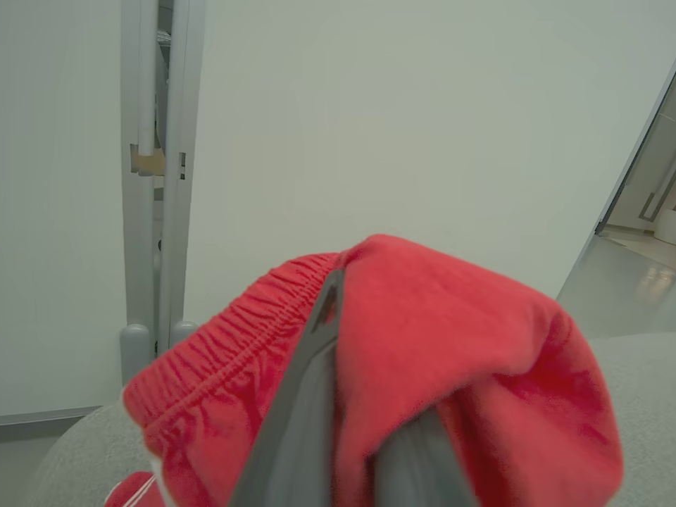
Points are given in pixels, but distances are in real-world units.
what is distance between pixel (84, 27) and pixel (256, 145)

216 millimetres

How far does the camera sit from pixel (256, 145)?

468 millimetres

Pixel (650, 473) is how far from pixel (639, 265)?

3222 millimetres

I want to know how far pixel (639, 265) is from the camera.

2688 millimetres

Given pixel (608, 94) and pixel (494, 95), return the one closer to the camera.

pixel (494, 95)

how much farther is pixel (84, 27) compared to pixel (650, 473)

64 millimetres

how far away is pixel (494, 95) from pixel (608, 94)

302 millimetres

